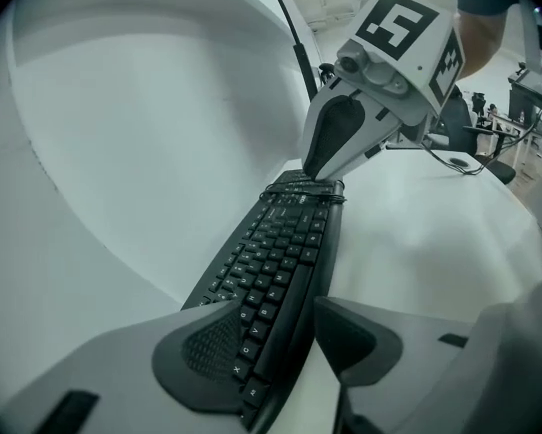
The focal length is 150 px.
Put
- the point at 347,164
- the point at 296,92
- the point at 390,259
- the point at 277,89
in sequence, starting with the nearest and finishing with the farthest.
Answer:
the point at 347,164, the point at 390,259, the point at 277,89, the point at 296,92

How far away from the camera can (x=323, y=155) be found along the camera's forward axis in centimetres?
15.1

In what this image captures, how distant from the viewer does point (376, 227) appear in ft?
0.698

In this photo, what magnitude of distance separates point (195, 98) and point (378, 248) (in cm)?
62.0

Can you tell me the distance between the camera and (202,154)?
17.25 inches

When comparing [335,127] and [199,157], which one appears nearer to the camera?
[335,127]

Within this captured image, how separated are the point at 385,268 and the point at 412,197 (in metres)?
0.172

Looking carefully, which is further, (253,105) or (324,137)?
(253,105)

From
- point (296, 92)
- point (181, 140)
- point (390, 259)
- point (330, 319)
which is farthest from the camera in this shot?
point (296, 92)

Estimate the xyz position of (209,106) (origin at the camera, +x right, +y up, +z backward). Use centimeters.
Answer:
(-21.2, 38.6, -44.4)

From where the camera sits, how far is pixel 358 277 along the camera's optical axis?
168mm

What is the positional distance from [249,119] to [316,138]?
62.8cm

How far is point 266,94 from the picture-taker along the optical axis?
0.759m

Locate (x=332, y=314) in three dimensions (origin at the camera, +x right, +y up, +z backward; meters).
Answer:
(0.032, -0.050, -0.065)

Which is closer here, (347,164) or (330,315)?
(330,315)

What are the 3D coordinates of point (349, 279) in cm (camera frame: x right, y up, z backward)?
(10.1, -8.0, -17.1)

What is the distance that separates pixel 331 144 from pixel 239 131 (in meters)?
0.560

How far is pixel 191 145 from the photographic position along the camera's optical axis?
40.2 cm

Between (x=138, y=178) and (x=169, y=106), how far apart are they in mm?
224

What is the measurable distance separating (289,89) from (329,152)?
1.349m

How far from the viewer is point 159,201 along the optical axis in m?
0.327

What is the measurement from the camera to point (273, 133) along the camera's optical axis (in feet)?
2.748

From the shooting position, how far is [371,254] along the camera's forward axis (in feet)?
0.605
